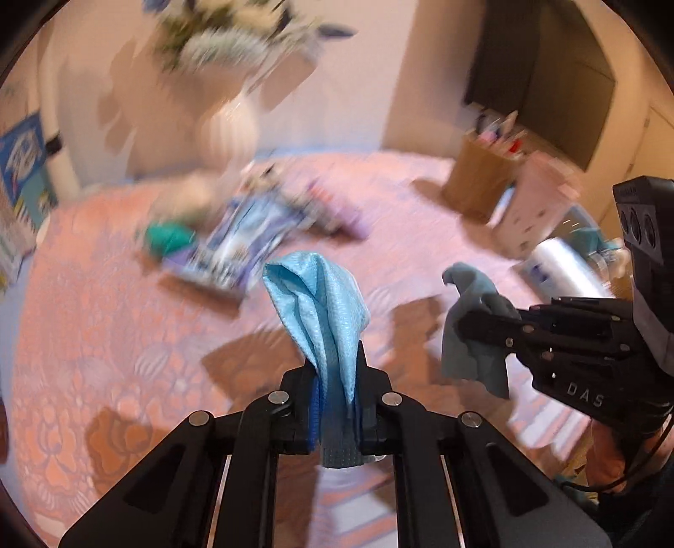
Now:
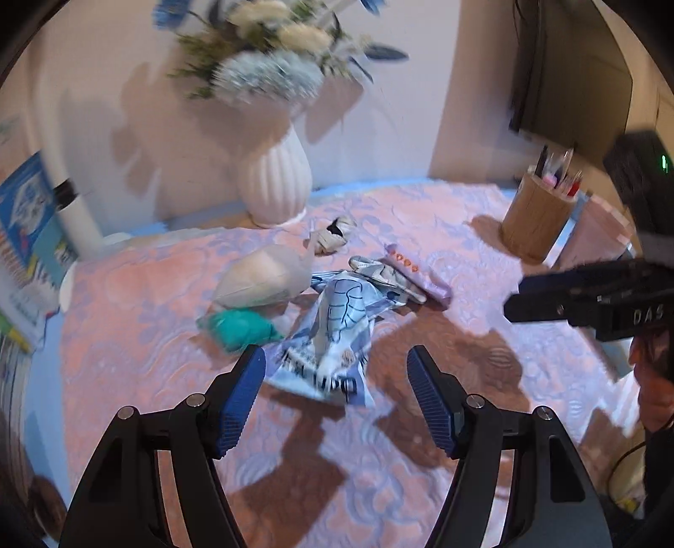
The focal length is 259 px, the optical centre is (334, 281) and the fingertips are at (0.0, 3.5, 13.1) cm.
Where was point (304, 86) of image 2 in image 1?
[249, 57]
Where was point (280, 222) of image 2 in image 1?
[225, 172]
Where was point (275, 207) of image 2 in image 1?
[221, 158]
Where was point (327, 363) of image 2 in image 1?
[220, 254]
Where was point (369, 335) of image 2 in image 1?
[267, 241]
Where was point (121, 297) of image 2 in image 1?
[85, 228]
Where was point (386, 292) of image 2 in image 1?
[294, 210]
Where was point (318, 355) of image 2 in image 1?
[216, 250]
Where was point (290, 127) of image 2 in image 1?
[242, 94]
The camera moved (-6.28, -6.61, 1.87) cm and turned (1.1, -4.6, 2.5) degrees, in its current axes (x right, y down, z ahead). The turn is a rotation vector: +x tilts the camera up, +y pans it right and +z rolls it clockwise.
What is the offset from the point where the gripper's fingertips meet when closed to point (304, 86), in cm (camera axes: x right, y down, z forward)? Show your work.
Match in image 1: (249, 57)
Lens distortion: too large to triangulate
Estimated depth ≈ 18.7 cm
Right of the camera ≈ -2.7 cm
Down from the camera ≈ -17.8 cm
Offset = (right, down, depth) - fingertips = (-2.7, -17.8, 18.7) - (0.0, 3.5, 13.1) = (-2.7, -21.3, 5.6) cm
Between the fingers? no
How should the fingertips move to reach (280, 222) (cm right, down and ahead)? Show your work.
Match in image 1: (225, 172)
Lens distortion: too large to triangulate
Estimated depth ≈ 30.9 cm
Right of the camera ≈ -6.6 cm
Down from the camera ≈ -7.2 cm
Offset = (right, down, depth) - fingertips = (-6.6, -7.2, 30.9) - (0.0, 3.5, 13.1) = (-6.6, -10.7, 17.8) cm
Between the fingers? no
